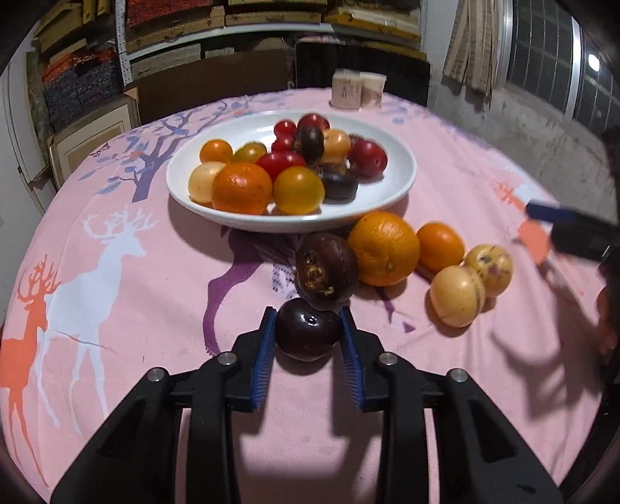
The actual distance between the dark plum at (308, 330) and the spot at pixel (257, 147) is close to 17 centimeters.
The dark plum at (308, 330) lies at roughly 11 centimeters from the camera.
From the lens, the spot at pixel (381, 165) is about 21 centimeters away.
As the crow flies, the spot at pixel (147, 201) to the spot at pixel (160, 259) is 10 centimeters.
